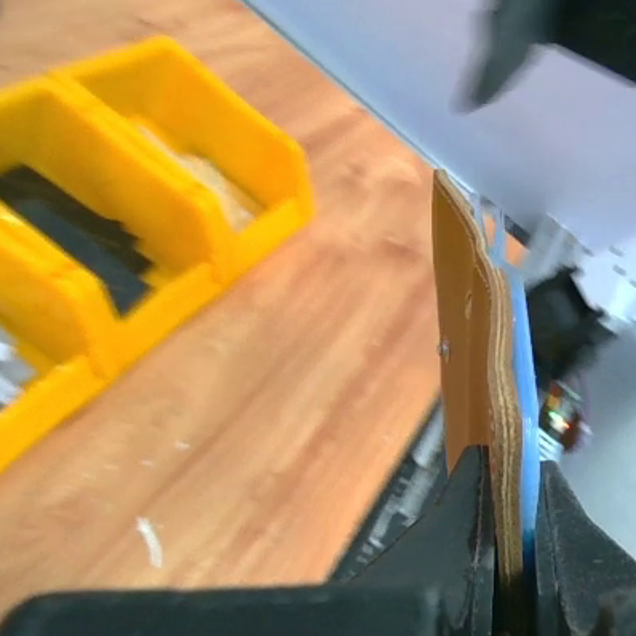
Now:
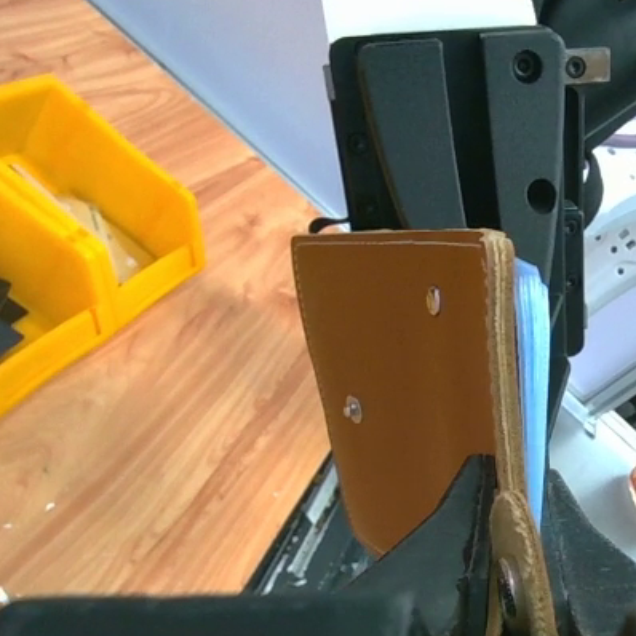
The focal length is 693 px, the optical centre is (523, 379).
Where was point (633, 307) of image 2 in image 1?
out of view
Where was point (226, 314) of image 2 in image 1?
[335, 263]
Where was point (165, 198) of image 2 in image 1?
[274, 151]
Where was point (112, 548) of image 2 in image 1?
[236, 486]
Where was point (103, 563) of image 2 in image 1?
[228, 500]
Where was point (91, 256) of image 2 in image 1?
[208, 208]
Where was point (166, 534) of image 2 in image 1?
[286, 474]
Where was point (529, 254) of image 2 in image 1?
moved
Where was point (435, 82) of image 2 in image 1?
moved
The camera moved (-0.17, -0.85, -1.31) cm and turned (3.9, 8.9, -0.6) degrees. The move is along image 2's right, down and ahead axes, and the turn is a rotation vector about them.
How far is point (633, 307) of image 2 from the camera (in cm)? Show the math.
In image 1: out of view, so can't triangulate
Estimated depth ≈ 92.7 cm
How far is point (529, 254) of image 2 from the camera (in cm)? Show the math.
In image 1: it moved, so can't triangulate
Estimated depth ≈ 17.2 cm
